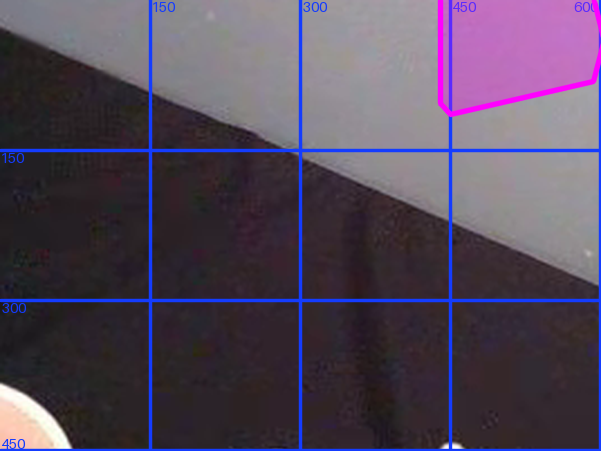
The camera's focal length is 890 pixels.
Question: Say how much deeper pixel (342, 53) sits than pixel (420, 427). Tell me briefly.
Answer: Looks like 13.9 centimeters.

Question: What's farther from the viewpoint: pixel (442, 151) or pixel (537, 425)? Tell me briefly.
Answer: Farther: pixel (442, 151)

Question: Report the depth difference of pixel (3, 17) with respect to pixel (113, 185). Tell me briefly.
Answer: Looks like 22.3 centimeters.

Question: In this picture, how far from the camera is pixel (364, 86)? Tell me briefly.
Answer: About 53.7 centimeters.

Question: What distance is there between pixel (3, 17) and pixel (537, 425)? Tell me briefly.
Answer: ~61.2 centimeters

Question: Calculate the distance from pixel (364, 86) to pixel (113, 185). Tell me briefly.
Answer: ~17.3 centimeters

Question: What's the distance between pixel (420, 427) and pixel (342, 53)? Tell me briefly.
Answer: I get 24.2 centimeters.

